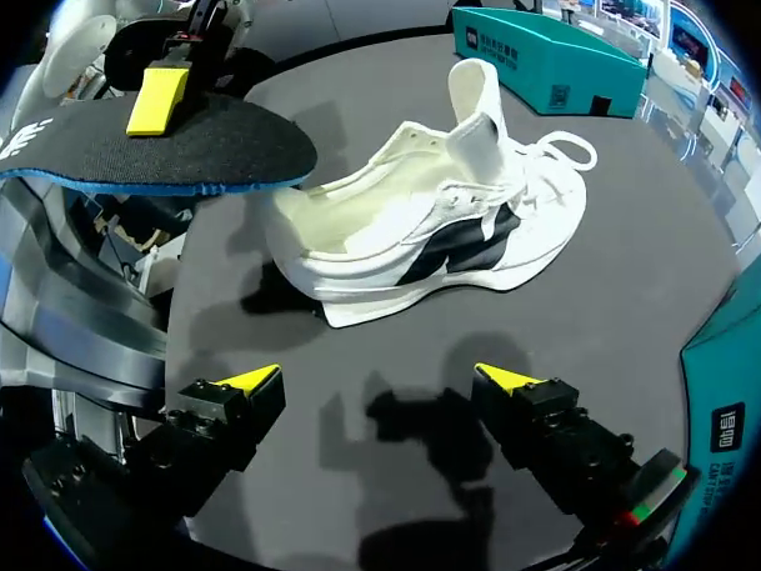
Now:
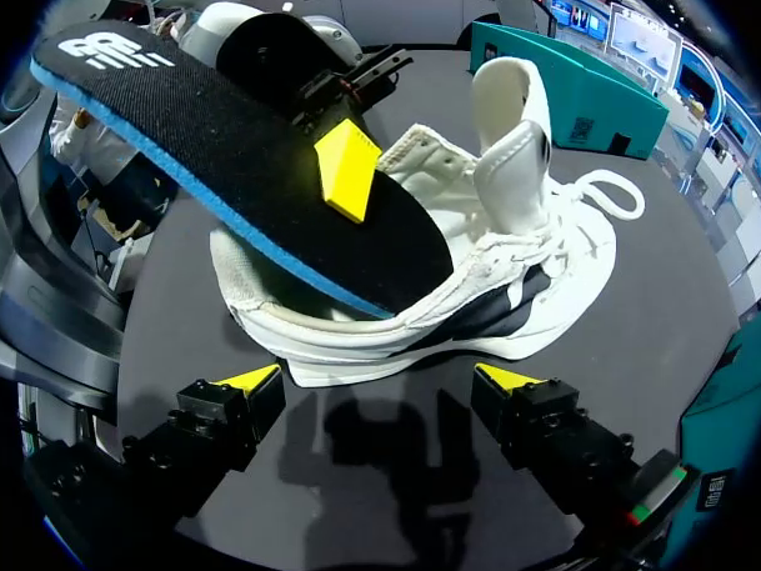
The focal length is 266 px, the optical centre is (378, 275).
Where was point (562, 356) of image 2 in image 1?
[548, 289]
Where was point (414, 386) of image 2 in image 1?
[423, 319]
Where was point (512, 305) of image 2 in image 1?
[486, 237]
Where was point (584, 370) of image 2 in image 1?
[570, 301]
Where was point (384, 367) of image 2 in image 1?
[397, 300]
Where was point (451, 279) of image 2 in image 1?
[427, 216]
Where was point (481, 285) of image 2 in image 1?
[449, 215]
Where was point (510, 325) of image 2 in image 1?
[490, 258]
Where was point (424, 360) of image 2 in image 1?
[429, 294]
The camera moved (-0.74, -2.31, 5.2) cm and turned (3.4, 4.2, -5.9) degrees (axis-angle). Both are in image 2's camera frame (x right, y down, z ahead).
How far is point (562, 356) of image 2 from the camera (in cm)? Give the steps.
Match in image 1: (548, 289)
Lens distortion: too large to triangulate
Depth ≈ 16.4 cm
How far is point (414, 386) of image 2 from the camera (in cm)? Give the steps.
Match in image 1: (423, 319)
Lens distortion: too large to triangulate
Depth ≈ 17.0 cm
